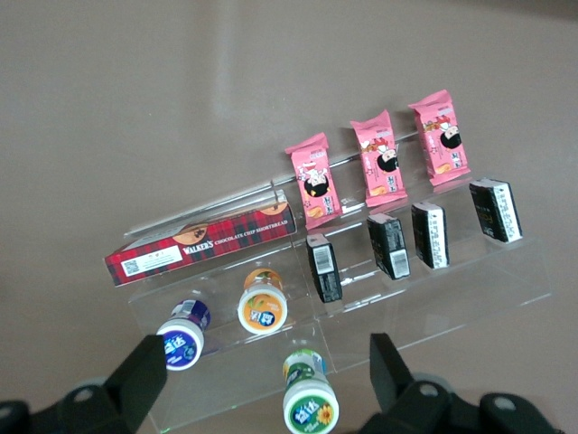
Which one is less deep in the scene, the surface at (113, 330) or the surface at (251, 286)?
surface at (251, 286)
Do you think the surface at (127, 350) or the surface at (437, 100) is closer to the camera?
surface at (437, 100)
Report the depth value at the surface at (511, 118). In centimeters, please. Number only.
54.4
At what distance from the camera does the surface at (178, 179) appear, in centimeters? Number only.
52.8
